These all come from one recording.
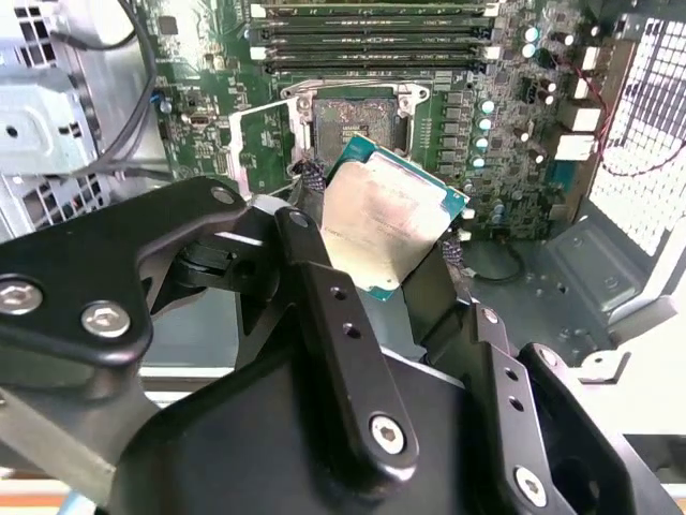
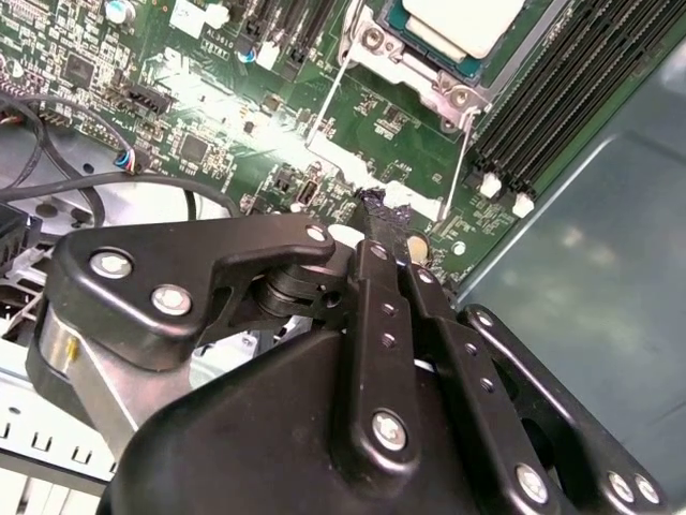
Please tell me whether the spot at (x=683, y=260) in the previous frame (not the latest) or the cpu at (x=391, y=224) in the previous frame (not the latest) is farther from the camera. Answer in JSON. {"estimate": "spot at (x=683, y=260) in the previous frame (not the latest)"}
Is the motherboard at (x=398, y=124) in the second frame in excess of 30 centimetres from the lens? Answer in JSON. {"estimate": false}
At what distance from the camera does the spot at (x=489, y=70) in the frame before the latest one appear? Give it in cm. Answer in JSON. {"estimate_cm": 27.9}
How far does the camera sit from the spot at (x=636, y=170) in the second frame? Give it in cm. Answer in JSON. {"estimate_cm": 17.3}
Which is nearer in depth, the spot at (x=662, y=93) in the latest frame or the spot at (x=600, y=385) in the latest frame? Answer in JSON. {"estimate": "spot at (x=600, y=385) in the latest frame"}
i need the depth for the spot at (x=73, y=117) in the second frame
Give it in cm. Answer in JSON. {"estimate_cm": 20.2}
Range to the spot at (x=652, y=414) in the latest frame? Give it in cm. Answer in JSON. {"estimate_cm": 12.5}
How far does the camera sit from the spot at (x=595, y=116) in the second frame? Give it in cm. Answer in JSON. {"estimate_cm": 19.5}
